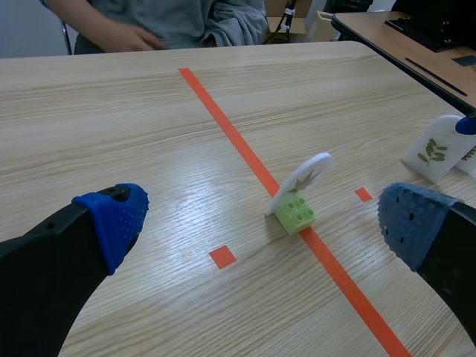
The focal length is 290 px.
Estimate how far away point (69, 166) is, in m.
0.312
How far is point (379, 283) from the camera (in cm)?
30.4
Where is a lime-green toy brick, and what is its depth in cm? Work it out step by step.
Position in the image: (294, 215)
Edge pixels: (282, 200), (305, 227)
Apparent size = √((305 - 282)² + (227 - 200)²) = 35 px
Actual size ≈ 3.7 cm
Depth = focal length × actual size / apparent size = 290 × 3.7 / 35 = 30.7 cm
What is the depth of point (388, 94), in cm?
59.2
